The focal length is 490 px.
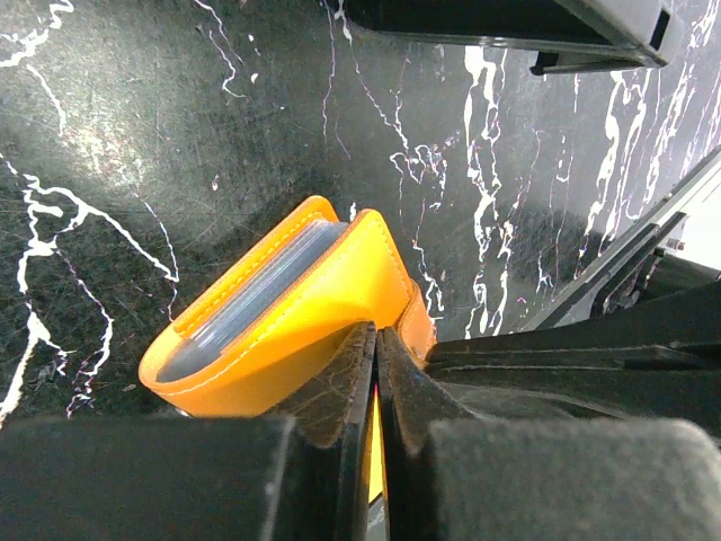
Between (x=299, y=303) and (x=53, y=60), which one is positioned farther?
(x=299, y=303)

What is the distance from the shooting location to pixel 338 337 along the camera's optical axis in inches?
5.36

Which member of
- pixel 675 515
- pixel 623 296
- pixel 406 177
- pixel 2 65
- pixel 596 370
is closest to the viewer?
pixel 675 515

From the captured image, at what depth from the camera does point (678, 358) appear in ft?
0.348

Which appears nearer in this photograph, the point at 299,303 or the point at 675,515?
the point at 675,515

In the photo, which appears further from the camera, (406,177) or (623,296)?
(623,296)

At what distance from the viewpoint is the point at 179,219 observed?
0.125 meters

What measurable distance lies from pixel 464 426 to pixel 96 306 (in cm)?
11.0

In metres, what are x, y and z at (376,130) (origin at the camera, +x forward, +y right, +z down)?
(0.161, 0.006, -0.046)

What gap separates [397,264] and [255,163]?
0.049 metres

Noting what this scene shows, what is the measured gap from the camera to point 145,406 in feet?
0.451

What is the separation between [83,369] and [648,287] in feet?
1.537

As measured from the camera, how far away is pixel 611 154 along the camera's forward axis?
312 millimetres

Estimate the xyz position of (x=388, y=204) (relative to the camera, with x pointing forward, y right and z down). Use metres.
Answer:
(0.178, 0.010, -0.024)

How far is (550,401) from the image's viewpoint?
4.94 inches

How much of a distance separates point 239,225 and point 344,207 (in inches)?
1.54

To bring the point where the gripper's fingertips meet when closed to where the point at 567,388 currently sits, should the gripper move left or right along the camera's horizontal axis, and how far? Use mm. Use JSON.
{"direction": "right", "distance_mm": 47}

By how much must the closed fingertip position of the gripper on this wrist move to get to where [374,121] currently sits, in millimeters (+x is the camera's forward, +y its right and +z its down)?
(10, 1, -68)

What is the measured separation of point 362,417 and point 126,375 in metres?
0.076

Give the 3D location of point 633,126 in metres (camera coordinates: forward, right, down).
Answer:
(0.322, 0.186, -0.098)

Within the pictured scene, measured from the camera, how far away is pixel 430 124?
0.179 meters

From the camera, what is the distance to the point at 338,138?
151 millimetres

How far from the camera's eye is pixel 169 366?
130 mm

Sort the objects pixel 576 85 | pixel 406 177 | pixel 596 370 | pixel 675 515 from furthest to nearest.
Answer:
pixel 576 85 → pixel 406 177 → pixel 596 370 → pixel 675 515

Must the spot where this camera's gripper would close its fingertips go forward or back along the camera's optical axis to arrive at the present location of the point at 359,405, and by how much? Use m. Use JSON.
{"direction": "back", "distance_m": 0.062}

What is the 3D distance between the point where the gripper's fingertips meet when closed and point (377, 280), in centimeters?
1.8

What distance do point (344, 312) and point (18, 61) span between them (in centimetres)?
8.9
